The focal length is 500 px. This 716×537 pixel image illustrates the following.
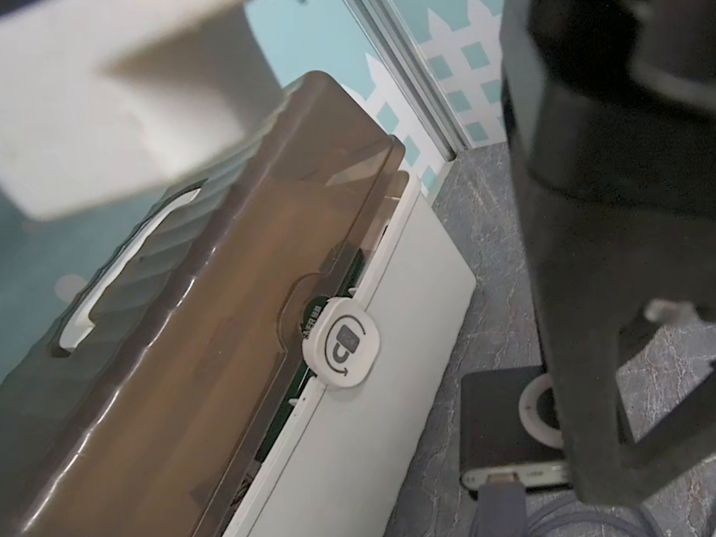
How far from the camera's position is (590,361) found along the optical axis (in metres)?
0.067

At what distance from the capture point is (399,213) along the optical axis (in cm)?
40.2

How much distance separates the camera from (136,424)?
285 millimetres

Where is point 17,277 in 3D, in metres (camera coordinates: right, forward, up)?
(-0.226, 0.433, -0.008)

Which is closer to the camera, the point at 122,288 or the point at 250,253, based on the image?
the point at 250,253

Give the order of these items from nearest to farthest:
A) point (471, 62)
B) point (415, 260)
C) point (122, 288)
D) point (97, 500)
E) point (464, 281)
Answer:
1. point (97, 500)
2. point (122, 288)
3. point (415, 260)
4. point (464, 281)
5. point (471, 62)

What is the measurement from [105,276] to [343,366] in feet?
0.600

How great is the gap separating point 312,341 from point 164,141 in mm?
257

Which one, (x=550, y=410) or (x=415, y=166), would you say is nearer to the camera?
(x=550, y=410)

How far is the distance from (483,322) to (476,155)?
27.4 centimetres

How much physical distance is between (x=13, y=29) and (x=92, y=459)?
0.249 m

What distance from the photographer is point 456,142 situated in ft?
2.334

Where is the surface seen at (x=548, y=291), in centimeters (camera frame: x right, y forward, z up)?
(2.3, 5.8, -0.3)

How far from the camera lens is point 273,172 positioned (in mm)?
348

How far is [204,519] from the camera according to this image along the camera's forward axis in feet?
0.959

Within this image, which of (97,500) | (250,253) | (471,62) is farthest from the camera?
(471,62)

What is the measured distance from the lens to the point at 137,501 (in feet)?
0.921

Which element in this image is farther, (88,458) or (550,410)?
(88,458)

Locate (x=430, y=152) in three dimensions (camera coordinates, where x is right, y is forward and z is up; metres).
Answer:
(0.105, 0.700, 0.151)

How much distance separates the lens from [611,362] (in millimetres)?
67

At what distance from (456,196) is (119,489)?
1.489ft

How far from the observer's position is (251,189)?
13.42 inches

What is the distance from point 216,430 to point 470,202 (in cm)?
39.0
